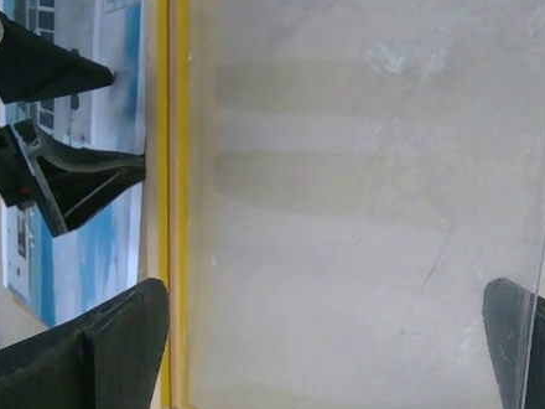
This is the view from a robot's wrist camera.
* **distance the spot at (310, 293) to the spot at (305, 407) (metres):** 0.071
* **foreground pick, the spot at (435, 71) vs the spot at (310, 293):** spot at (435, 71)
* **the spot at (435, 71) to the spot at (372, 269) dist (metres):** 0.100
